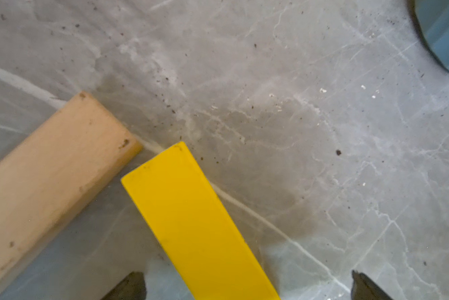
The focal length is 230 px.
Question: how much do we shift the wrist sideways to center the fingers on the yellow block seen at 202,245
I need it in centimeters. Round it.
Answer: 2 cm to the left.

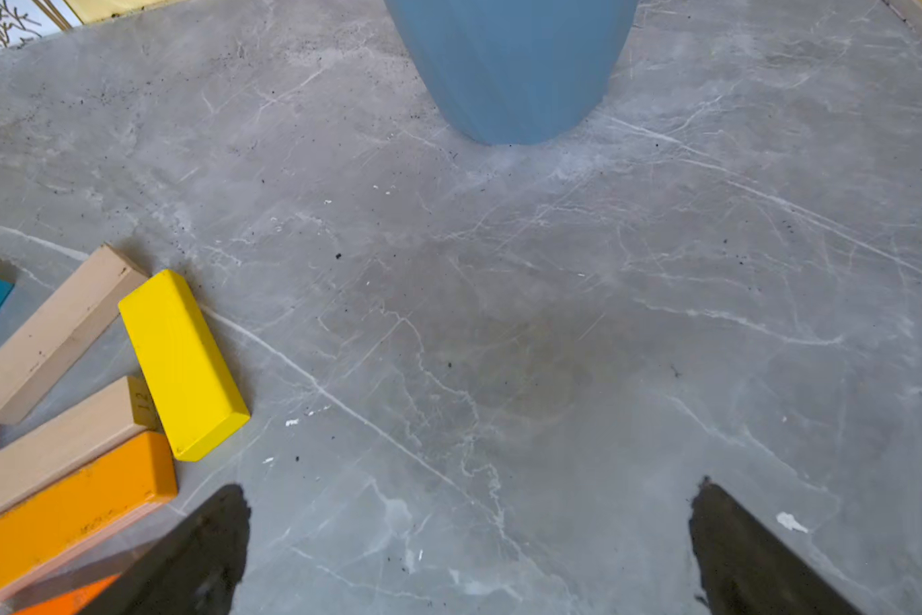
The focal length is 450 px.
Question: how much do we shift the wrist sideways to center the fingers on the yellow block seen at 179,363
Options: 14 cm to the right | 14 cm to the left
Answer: 14 cm to the left

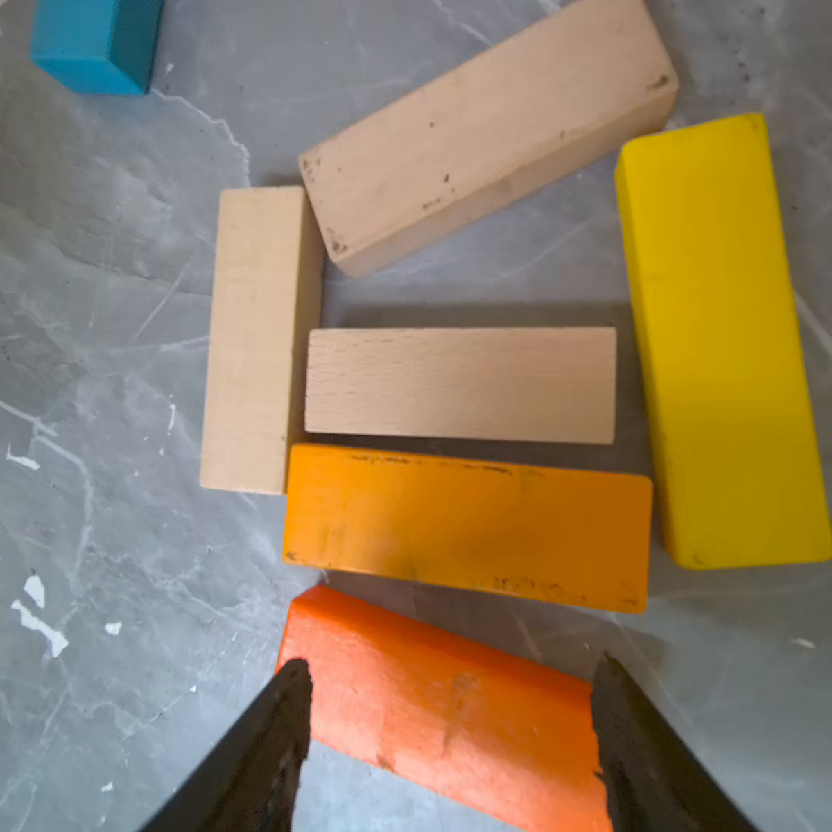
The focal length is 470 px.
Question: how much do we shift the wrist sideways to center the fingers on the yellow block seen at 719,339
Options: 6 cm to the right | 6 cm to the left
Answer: 6 cm to the right

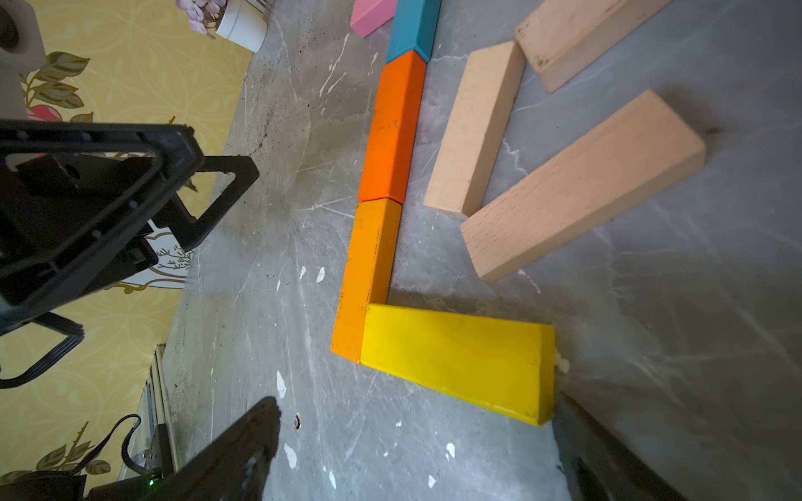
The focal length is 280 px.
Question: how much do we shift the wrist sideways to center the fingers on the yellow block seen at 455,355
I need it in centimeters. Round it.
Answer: 2 cm to the right.

